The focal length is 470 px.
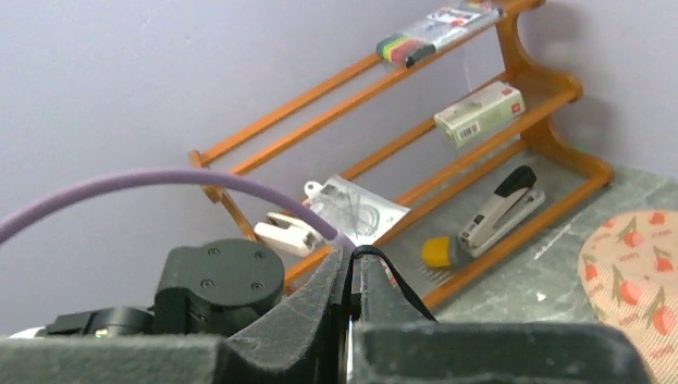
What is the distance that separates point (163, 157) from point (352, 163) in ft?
0.956

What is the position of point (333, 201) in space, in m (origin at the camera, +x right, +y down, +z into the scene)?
(-0.006, 0.014, 0.649)

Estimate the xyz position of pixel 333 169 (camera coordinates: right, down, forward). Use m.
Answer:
(-0.008, -0.037, 0.774)

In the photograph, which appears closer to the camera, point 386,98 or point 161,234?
point 161,234

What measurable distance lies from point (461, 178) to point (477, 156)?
183 millimetres

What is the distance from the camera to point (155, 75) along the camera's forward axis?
616 mm

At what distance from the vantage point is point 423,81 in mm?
816

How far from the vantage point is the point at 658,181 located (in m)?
0.643

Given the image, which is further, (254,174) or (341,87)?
(254,174)

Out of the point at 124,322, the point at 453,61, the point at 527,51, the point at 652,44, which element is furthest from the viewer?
the point at 453,61

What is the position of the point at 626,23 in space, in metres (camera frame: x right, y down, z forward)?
(0.363, -0.213, 0.571)

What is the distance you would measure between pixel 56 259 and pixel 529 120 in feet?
2.097

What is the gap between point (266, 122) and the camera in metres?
0.619

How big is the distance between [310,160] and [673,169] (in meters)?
0.530

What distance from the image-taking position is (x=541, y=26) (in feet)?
2.234

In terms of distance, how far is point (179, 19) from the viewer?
610 millimetres

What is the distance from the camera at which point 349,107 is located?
1.841 feet

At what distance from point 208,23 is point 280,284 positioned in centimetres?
46.8

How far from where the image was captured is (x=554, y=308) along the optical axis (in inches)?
22.26

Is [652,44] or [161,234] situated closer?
[652,44]

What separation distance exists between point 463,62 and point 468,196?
257 millimetres

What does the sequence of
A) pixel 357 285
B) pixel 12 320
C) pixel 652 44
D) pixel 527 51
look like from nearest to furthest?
1. pixel 357 285
2. pixel 652 44
3. pixel 12 320
4. pixel 527 51

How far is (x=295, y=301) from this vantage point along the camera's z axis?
9.8 centimetres
